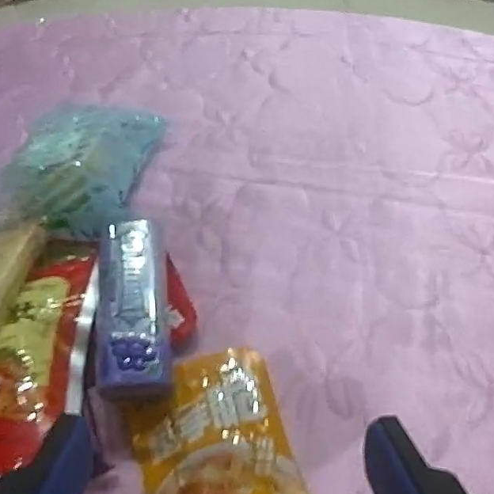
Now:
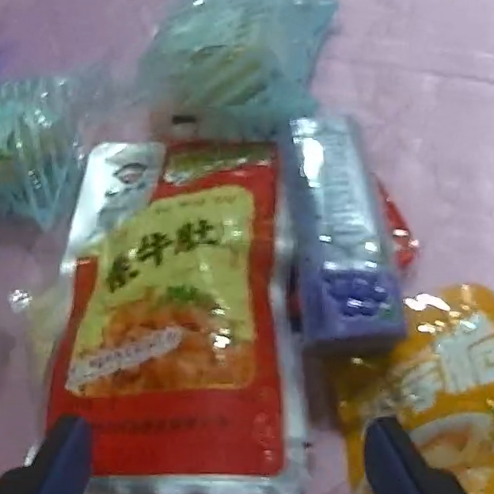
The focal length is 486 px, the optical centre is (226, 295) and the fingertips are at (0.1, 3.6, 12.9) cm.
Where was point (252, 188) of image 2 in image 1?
[71, 278]
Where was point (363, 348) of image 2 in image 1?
[142, 394]
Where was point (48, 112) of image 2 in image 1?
out of view
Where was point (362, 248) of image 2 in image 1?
[141, 321]
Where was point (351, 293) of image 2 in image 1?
[128, 353]
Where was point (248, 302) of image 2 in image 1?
[49, 360]
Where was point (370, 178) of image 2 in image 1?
[161, 269]
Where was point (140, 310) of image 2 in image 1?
out of view
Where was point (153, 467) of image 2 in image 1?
out of view
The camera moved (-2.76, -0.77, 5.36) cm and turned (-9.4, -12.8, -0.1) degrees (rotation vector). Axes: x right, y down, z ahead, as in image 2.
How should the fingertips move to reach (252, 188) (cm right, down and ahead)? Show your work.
Match in image 1: (71, 278)
Lens distortion: too large to triangulate
Depth ≈ 15.8 cm
Right of the camera = (x - centre x) · depth / focal length = (252 - 226) · 15.8 / 486 = 0.8 cm
Down from the camera = (y - centre y) · depth / focal length = (188 - 295) · 15.8 / 486 = -3.5 cm
From the fingertips = (right, down, depth) - fingertips = (0.8, -3.5, 15.8) - (0.1, 3.6, 12.9) = (0.7, -7.1, 2.9) cm
Between the fingers? no
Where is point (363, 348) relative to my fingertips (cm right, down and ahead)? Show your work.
Match in image 1: (142, 394)
Lens distortion: small
Corrected for the turn = (142, 394) rotated by (9.4, 12.8, 0.1) degrees = (252, 312)
Parallax in x = 252 - 363 = -111 px
Pixels from centre = 252 - 226 = 26 px
Depth = (focal length · move right - pixels from centre · move ahead) / parallax = (486 · (-2.76) - 26 · 5.36) / (-111) = (-1341.36 - 139.36) / (-111) = -1480.72 / (-111) = 13.3 cm
Right of the camera ≈ 3.9 cm
Down from the camera ≈ 1.5 cm
From the fingertips = (right, down, depth) - fingertips = (3.9, 1.5, 13.3) - (0.1, 3.6, 12.9) = (3.8, -2.1, 0.4) cm
Between the fingers? no
